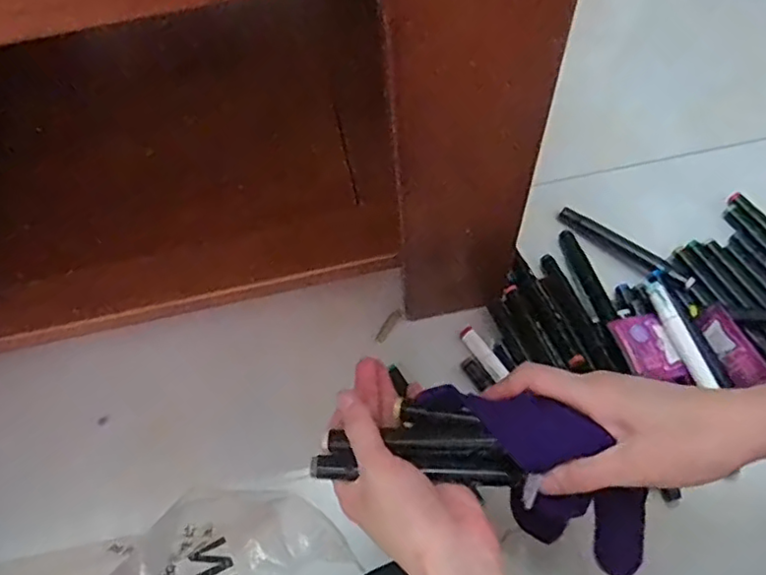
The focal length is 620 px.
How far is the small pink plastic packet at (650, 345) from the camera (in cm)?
56.3
